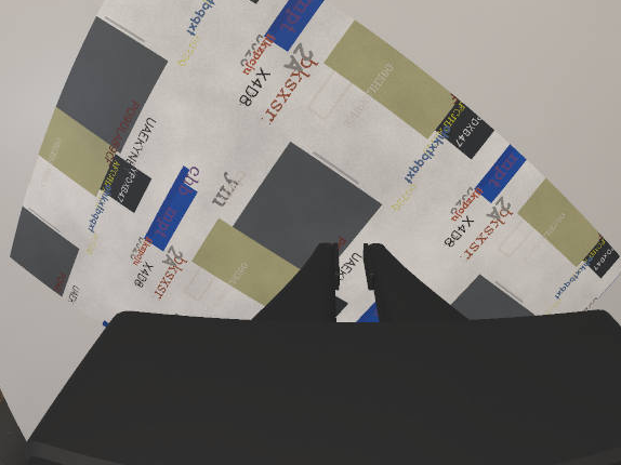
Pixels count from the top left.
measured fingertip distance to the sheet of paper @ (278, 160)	5.3 cm
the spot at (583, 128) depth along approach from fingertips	3.5 cm
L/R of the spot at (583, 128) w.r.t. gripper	right
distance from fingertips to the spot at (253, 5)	10.4 cm
